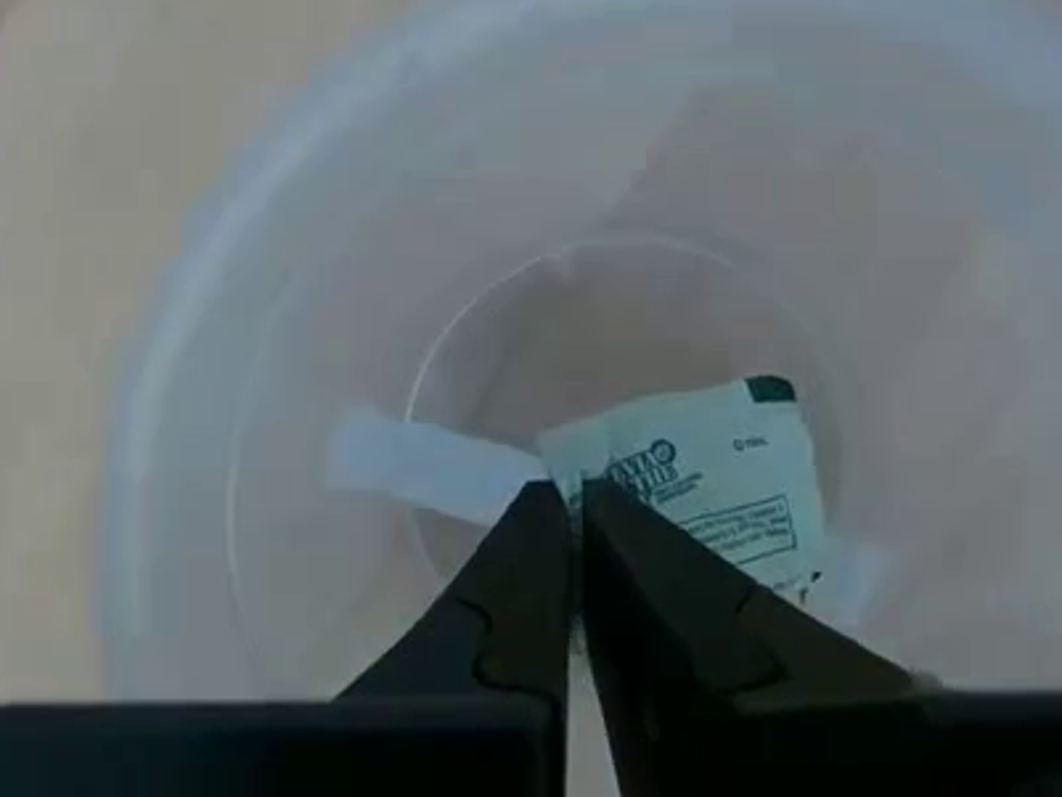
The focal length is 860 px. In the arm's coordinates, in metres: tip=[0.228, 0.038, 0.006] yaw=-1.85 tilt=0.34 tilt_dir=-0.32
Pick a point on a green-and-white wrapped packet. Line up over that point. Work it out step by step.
Green-and-white wrapped packet: pixel (705, 480)
Spot straight below the gripper: (552, 487)
Gap right in the image ≈ 0.019 m
Gap up in the image ≈ 0.003 m
Image right, in the arm's axes = (cos(yaw), sin(yaw)) = (cos(-1.85), sin(-1.85)) = (-0.276, -0.961)
Image up, in the arm's axes = (-sin(yaw), cos(yaw)) = (0.961, -0.276)
Move = gap right × image right + gap up × image up = 0.019 × (-0.276, -0.961) + 0.003 × (0.961, -0.276) = (-0.002, -0.019) m
Goal = tip + move = (0.228, 0.038) + (-0.002, -0.019) = (0.226, 0.019) m
Length of the move = √((-0.002)² + (-0.019)²) = 0.019 m
Lined up before moving (within 0.02 m)? 0.019 < 0.02, so yes
